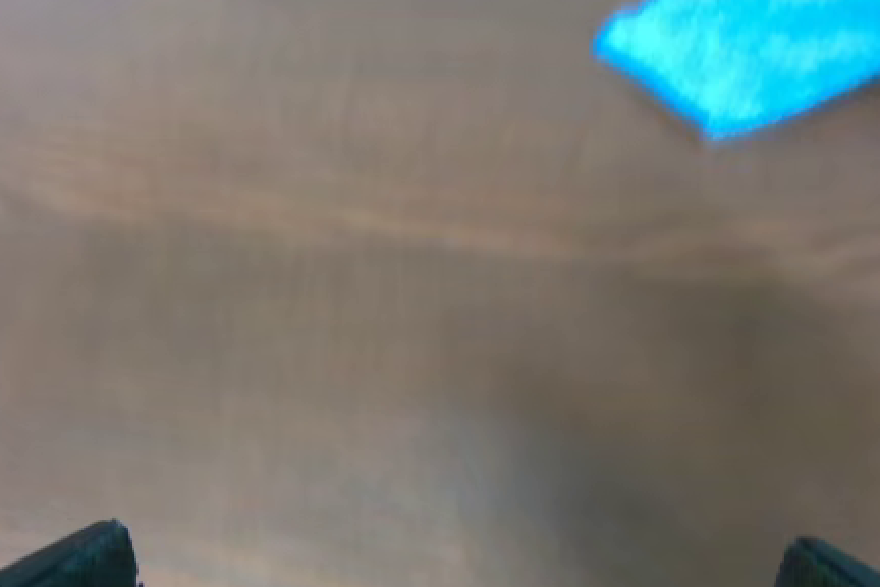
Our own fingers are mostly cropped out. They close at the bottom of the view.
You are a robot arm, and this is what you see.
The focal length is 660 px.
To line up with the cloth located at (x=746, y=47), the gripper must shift right.
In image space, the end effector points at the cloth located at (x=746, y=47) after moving up.
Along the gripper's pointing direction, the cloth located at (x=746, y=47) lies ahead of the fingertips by 352 mm.
